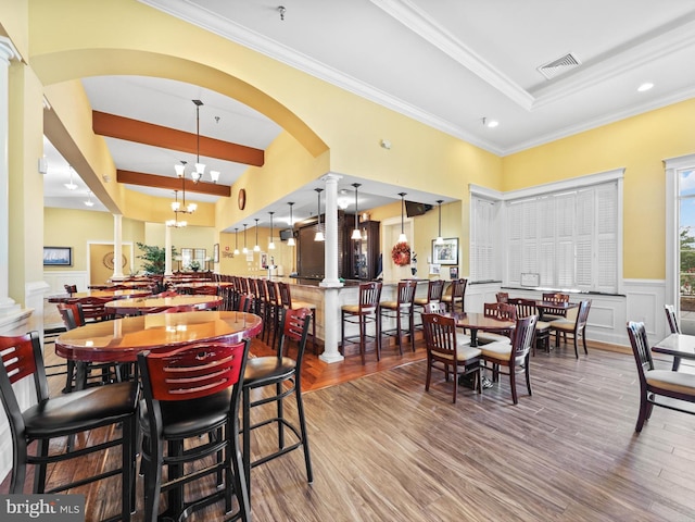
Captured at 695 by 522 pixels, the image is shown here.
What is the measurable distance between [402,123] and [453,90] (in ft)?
2.71

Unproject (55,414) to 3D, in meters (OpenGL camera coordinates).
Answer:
(-1.28, -0.67, -1.31)

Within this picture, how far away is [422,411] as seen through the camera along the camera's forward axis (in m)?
2.59

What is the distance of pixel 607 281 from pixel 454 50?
430cm

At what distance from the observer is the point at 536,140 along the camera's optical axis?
221 inches

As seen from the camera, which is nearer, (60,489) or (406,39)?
(60,489)

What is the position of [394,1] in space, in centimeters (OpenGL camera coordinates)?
(43, 238, -276)

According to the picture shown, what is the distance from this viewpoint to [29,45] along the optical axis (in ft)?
7.43

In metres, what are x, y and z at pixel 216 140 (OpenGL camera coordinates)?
(-2.49, 2.29, -5.71)

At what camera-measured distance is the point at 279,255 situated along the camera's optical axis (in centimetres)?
1153

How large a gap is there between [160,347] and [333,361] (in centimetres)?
264

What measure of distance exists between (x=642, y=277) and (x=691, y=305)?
645 millimetres

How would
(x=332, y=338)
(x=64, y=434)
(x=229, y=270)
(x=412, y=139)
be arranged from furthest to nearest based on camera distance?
(x=229, y=270), (x=412, y=139), (x=332, y=338), (x=64, y=434)

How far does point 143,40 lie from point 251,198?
185 inches

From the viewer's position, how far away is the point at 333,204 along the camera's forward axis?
3.98 metres

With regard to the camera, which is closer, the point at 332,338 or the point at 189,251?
the point at 332,338

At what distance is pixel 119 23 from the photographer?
8.34 ft

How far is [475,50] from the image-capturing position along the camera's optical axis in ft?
11.5

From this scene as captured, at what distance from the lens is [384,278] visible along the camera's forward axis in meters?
8.39

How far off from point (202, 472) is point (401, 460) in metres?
1.25

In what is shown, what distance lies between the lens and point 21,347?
139 cm

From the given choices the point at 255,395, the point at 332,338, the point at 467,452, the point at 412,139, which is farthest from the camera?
the point at 412,139

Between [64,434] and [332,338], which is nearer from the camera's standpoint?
[64,434]
